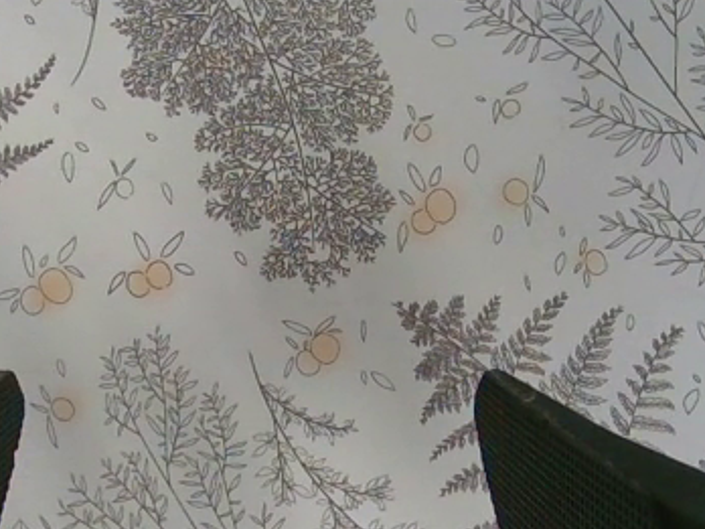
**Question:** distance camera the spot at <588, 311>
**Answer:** 266 mm

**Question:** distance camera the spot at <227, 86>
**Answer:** 261 mm

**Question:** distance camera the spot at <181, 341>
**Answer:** 266 mm

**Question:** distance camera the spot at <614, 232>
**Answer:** 265 mm

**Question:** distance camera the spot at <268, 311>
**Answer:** 265 mm

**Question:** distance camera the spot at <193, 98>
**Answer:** 261 mm

